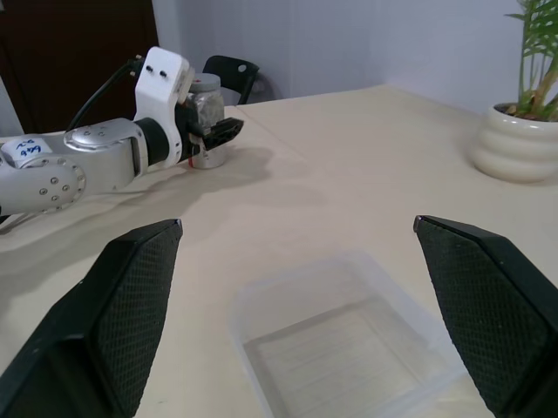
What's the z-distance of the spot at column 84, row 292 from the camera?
6.3 cm

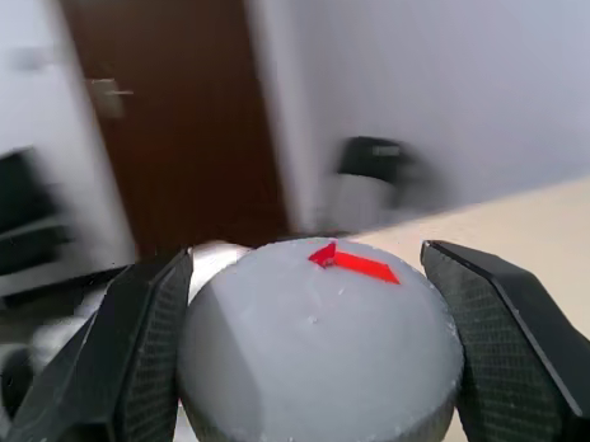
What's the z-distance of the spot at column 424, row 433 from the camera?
7.2 cm

